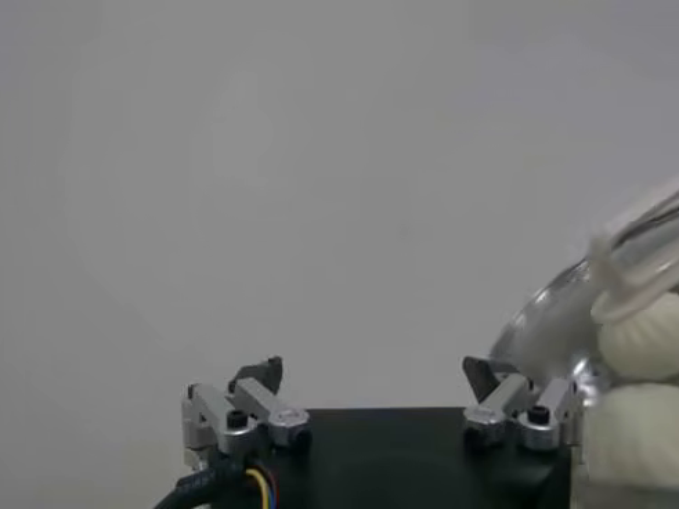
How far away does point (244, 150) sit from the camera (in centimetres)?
60.6

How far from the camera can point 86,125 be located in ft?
1.993

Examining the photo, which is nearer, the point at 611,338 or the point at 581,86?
the point at 611,338

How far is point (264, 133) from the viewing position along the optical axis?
604mm

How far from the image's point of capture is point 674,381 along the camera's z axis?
0.311 meters

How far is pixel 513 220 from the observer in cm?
60.9

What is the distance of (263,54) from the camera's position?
597mm

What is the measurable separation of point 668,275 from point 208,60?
0.565 metres

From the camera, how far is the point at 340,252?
0.616 meters

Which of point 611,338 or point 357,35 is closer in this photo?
point 611,338

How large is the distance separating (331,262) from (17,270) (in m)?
0.426

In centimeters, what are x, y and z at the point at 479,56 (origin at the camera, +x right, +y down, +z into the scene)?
(18.4, -26.0, 59.3)

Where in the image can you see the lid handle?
(671, 227)

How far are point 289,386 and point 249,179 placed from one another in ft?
0.943

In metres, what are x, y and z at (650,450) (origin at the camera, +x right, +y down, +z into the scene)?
(0.167, 0.105, 0.236)

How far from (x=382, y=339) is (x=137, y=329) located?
335 mm

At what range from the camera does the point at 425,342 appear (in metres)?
0.623
